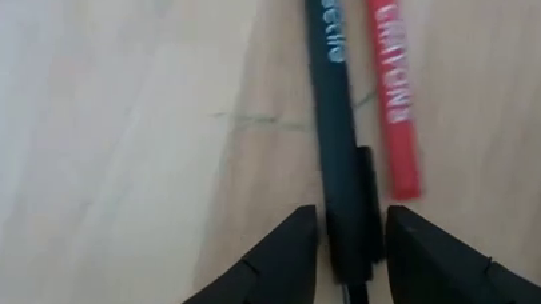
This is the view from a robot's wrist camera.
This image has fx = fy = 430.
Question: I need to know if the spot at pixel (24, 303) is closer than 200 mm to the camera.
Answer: Yes.

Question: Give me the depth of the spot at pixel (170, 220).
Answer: Roughly 110 mm.

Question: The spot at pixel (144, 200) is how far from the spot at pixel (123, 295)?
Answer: Roughly 23 mm.

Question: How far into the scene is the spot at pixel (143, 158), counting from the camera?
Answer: Roughly 113 mm.

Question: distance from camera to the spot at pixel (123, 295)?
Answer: Roughly 108 mm.

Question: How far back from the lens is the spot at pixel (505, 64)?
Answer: Roughly 117 mm.

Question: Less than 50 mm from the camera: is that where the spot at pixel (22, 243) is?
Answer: No.

